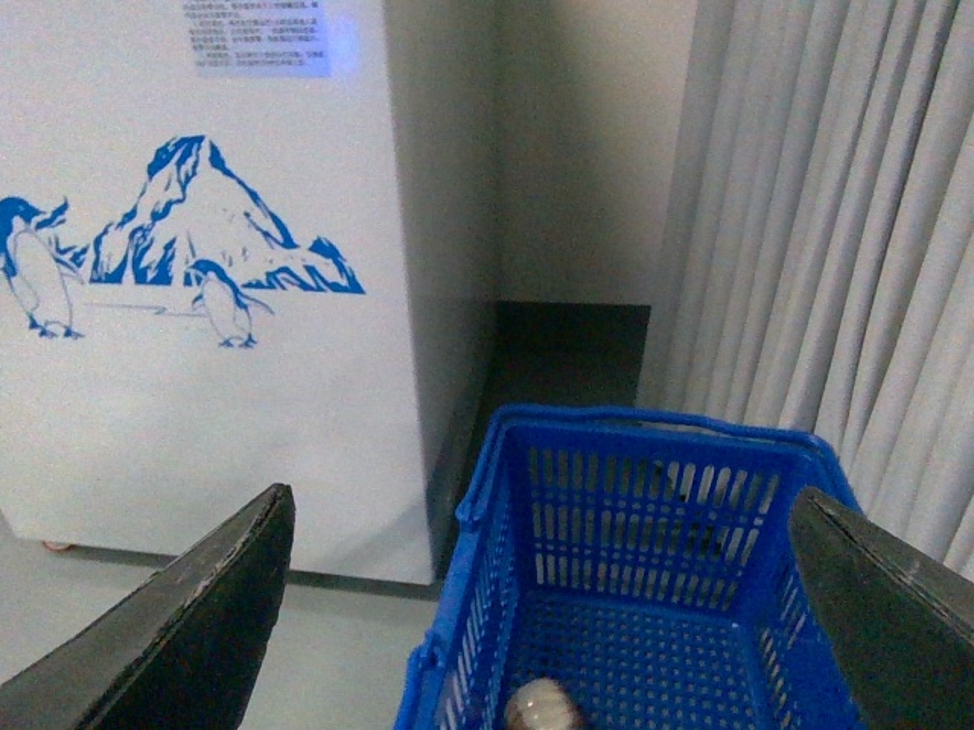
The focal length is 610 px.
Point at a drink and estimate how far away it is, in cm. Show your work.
Location: (536, 707)
Endpoints: (507, 703), (574, 703)
Apparent size = 574 − 507 = 67 px
Physical size ≈ 6.5 cm
Depth = focal length × physical size / apparent size = 610 × 6.5 / 67 = 59.2 cm
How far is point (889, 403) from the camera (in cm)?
45.7
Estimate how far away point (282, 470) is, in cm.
58.5
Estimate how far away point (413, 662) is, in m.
0.382
